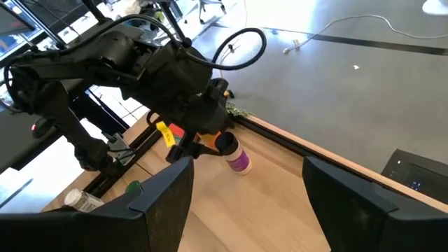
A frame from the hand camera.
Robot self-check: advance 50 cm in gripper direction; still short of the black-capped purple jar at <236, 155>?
Nope
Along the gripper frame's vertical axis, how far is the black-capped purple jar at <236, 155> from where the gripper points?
Down: 17.6 cm
